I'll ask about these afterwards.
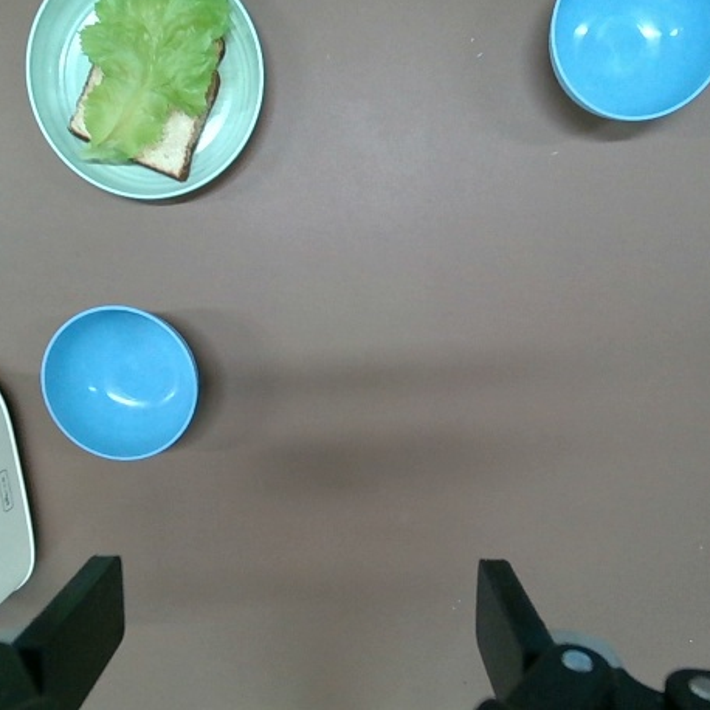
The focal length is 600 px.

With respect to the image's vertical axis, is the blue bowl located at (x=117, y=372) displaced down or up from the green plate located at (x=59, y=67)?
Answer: down
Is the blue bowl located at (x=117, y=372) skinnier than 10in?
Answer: Yep.
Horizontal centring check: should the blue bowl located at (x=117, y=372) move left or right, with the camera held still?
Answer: right
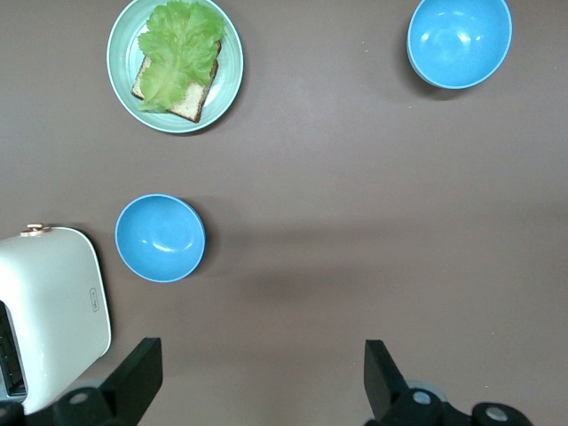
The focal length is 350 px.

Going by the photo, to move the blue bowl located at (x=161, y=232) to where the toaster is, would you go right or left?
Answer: left
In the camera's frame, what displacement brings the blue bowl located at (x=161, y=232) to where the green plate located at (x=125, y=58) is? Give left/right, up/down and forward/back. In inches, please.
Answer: 1.5 left; 10.3 up; 1.7 back
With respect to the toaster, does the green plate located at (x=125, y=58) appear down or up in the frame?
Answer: up
